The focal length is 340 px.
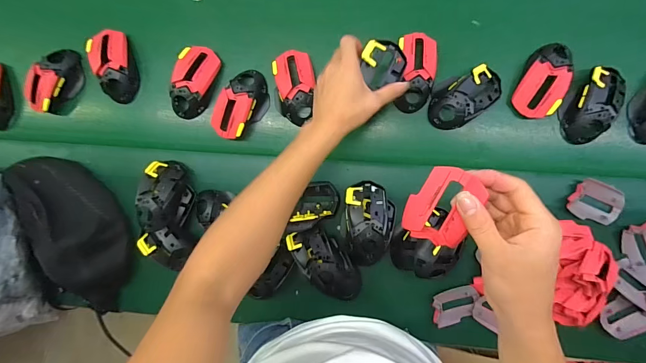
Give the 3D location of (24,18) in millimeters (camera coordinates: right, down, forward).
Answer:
(-525, -287, 598)

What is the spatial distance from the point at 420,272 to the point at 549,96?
0.327 metres

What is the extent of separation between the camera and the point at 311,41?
1.814 ft

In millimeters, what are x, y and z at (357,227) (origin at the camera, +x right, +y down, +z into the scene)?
(52, 71, 517)

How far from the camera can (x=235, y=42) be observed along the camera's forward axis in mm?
575

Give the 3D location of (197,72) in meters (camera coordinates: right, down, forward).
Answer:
(-0.202, -0.175, 0.548)

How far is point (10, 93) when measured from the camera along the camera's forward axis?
0.593 m

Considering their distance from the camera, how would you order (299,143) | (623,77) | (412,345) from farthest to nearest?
(623,77) > (412,345) > (299,143)

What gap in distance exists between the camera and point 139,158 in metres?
0.583

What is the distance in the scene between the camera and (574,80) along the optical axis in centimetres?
51.9

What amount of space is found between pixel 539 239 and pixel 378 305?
357 mm

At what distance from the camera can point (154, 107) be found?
22.86 inches

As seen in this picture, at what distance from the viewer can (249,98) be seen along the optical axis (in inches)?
21.49

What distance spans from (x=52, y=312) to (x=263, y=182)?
0.554 meters

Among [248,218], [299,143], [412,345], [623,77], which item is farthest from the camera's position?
[623,77]

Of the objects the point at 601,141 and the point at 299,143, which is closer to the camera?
the point at 299,143

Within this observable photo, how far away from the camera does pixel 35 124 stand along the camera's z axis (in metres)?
0.590

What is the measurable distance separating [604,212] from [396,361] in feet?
1.300

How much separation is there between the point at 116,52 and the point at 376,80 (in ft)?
1.411

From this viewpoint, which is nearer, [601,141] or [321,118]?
[321,118]

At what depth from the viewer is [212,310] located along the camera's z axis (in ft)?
1.034

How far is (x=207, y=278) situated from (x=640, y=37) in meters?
0.722

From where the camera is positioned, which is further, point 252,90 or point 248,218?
point 252,90
